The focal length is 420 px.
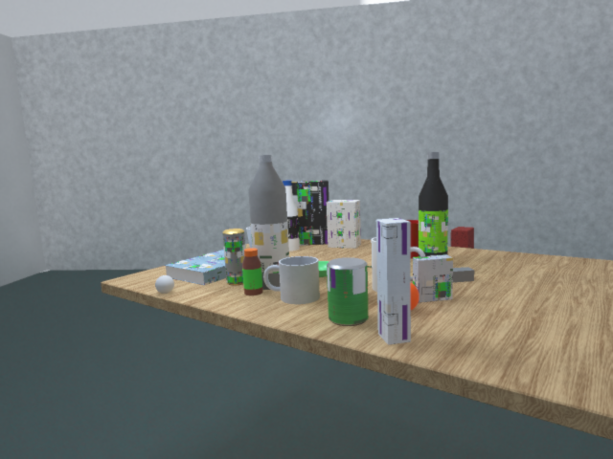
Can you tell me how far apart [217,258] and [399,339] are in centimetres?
65.3

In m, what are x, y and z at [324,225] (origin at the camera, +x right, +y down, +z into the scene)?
(0.062, -0.015, 1.473)

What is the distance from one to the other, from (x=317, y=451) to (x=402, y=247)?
50.52 inches

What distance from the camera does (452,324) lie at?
74.2 centimetres

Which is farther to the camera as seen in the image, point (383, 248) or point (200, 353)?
point (200, 353)

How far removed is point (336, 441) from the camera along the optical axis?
66.21 inches

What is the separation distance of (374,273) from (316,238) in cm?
56.0

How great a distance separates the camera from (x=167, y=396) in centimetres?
206.5

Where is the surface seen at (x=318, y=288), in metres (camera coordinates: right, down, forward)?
(0.026, 0.126, 0.904)

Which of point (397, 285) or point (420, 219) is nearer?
point (397, 285)

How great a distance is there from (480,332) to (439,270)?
6.86 inches

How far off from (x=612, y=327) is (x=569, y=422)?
0.29m

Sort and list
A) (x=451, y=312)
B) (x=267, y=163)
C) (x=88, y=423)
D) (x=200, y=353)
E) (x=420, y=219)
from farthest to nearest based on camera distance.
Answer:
(x=200, y=353) → (x=88, y=423) → (x=420, y=219) → (x=267, y=163) → (x=451, y=312)

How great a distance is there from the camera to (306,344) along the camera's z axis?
725mm

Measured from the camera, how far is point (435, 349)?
0.65 m

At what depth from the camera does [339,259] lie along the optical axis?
0.79 m

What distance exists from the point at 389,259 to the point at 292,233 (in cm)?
76.6

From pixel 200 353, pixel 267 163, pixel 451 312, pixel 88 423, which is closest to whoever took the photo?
pixel 451 312

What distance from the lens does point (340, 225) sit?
140.2 centimetres

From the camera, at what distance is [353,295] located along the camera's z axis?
74.2 cm

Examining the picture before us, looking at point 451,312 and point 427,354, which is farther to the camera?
point 451,312

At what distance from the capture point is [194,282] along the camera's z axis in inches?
42.25

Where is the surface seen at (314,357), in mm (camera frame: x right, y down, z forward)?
(46, 726, 2405)
